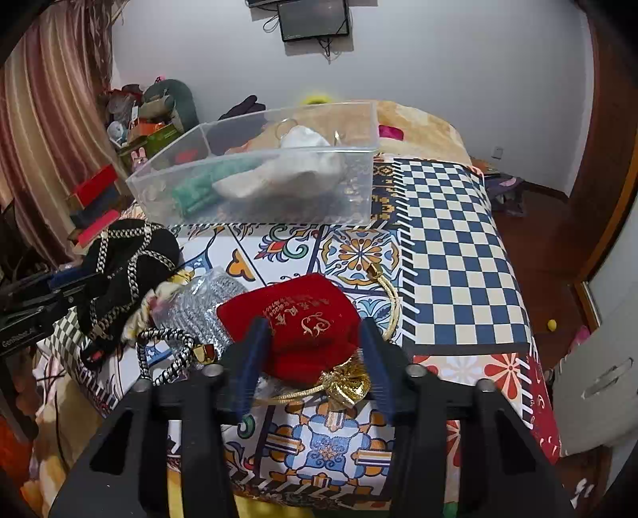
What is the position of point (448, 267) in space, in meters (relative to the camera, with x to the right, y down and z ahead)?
(0.103, 0.002, 0.166)

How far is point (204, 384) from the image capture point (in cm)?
6.8

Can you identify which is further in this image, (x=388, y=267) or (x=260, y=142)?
(x=260, y=142)

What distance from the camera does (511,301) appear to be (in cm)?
13.6

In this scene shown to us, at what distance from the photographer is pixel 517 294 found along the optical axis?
0.453ft

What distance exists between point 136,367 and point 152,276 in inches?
3.07

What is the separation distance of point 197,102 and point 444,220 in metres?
1.93

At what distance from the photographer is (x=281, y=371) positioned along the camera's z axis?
113 mm

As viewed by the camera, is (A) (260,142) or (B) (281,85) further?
(B) (281,85)

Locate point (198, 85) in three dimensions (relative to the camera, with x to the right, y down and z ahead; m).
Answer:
(-0.817, -1.292, 1.293)

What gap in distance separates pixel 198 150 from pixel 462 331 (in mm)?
379

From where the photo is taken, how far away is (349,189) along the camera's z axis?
7.02 inches

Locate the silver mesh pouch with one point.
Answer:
(199, 303)

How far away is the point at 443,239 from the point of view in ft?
0.61

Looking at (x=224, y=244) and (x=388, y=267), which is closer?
(x=388, y=267)

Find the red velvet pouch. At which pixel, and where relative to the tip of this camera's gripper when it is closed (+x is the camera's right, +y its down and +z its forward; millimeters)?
[295,315], offset (-9, -11, -7)

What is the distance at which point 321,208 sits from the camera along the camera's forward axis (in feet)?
0.65

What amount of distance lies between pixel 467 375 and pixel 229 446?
14.1 cm

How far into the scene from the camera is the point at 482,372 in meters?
0.11
